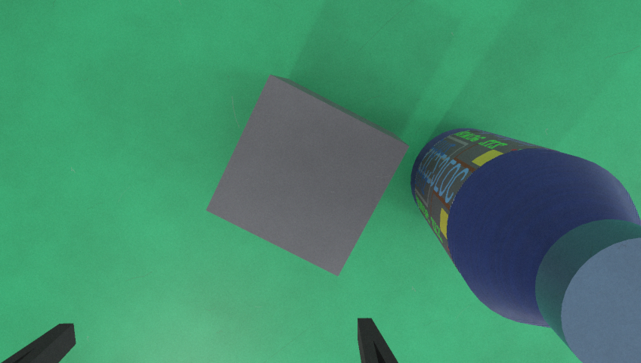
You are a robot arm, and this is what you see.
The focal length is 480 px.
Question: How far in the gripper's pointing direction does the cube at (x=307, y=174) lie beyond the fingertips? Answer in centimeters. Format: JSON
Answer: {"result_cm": 6.8}

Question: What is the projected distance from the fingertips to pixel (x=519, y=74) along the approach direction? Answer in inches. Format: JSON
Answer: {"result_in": 4.7}

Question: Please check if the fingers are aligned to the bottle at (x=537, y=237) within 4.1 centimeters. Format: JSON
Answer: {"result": false}

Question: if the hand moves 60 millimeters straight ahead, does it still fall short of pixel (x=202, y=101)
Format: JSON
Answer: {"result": true}

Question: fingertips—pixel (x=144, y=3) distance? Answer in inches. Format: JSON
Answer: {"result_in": 6.8}

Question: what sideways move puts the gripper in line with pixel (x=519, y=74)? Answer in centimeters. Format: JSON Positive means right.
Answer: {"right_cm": 11.9}

